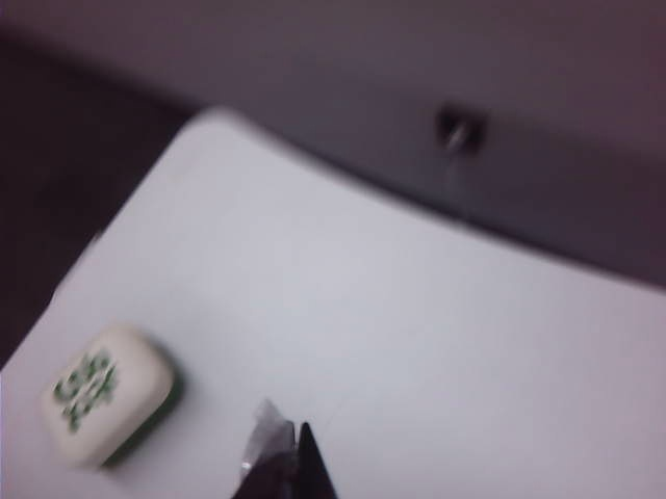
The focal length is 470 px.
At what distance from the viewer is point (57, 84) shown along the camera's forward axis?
73.36 inches

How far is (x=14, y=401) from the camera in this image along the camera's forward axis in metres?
0.481

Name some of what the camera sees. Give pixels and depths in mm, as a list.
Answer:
- table (416, 333): 418 mm
- mahjong (104, 393): 394 mm

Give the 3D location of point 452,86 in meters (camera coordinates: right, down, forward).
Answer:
(0.191, -0.272, 0.801)

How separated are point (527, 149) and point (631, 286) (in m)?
0.495

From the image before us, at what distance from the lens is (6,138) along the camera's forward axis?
181.3 centimetres

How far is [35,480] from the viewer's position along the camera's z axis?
439 mm

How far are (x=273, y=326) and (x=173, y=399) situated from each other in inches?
4.47

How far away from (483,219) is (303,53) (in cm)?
54.9

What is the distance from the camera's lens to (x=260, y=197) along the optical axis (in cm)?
51.9

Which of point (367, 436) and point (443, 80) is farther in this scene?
point (443, 80)

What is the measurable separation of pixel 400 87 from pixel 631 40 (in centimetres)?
39.9

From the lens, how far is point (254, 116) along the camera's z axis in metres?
1.338

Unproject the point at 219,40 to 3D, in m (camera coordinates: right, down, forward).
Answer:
(-0.276, -0.479, 1.094)

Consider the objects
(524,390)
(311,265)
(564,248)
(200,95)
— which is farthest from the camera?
(200,95)

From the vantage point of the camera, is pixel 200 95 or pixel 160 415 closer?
pixel 160 415

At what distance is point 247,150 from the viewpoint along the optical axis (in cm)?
55.0

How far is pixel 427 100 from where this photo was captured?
868mm
